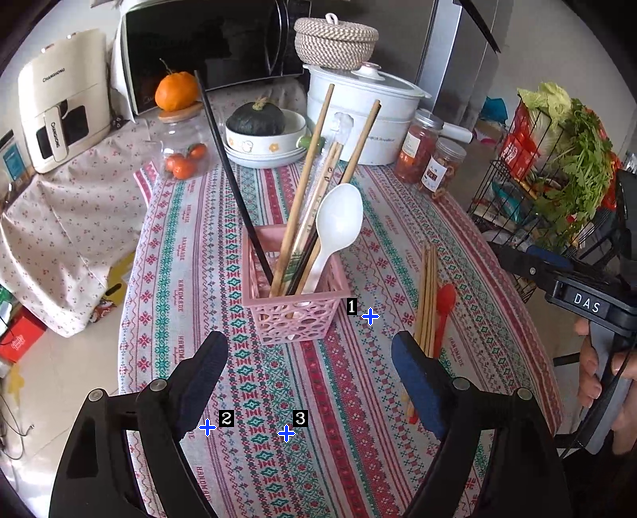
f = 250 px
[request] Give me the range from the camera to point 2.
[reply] Point 2 sits about 18.5 centimetres away.
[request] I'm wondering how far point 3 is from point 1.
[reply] Roughly 15.9 centimetres.
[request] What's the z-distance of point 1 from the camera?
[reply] The depth is 27.6 centimetres.
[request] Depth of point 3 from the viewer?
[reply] Looks like 19.3 centimetres.
